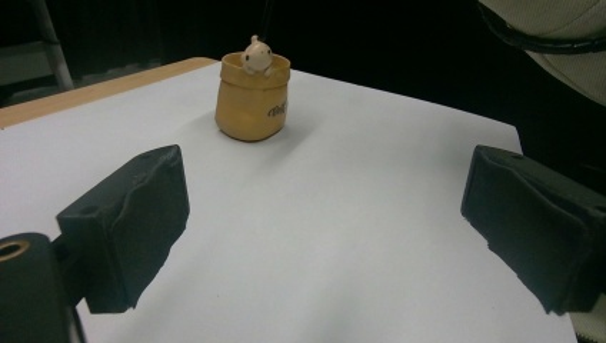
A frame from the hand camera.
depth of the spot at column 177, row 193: 7.9 centimetres
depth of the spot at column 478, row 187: 8.8 centimetres
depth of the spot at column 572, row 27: 24.7 centimetres
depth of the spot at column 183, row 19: 121.8 centimetres
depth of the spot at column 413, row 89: 65.3 centimetres
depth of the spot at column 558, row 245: 6.6 centimetres
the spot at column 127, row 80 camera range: 48.6 centimetres
